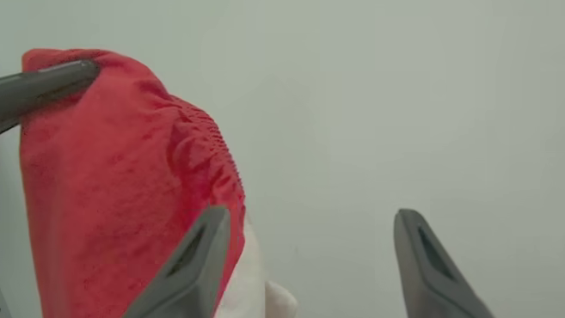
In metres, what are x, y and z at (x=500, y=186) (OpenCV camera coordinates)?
(0.273, 0.034, 0.506)

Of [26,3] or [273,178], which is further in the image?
[26,3]

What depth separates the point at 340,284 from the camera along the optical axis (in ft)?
2.082

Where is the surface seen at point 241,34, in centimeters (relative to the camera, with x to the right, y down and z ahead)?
(-5.9, -17.5, 61.9)

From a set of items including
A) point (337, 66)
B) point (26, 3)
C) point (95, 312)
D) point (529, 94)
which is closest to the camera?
point (95, 312)

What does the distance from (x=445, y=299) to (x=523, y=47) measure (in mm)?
485

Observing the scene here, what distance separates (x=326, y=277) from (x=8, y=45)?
0.726 m

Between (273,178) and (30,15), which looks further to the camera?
(30,15)

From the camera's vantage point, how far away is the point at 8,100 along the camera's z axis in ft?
0.610

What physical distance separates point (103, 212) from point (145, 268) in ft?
0.090

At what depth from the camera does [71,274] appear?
0.166 metres

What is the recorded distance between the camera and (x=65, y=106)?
0.639 ft

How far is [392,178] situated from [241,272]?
1.379 feet

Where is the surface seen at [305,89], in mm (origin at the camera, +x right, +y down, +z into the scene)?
(31, -96, 594)

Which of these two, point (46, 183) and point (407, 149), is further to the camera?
point (407, 149)

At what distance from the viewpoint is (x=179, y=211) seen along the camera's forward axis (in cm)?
17.6

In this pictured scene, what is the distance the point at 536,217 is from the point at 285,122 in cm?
35.7

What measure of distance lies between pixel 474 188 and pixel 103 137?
468mm

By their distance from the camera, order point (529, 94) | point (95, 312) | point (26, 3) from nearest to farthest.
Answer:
point (95, 312), point (529, 94), point (26, 3)

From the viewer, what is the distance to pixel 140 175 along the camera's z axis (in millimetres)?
175

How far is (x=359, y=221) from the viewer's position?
599mm

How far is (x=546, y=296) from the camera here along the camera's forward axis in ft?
1.662

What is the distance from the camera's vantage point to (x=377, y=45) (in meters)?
0.539
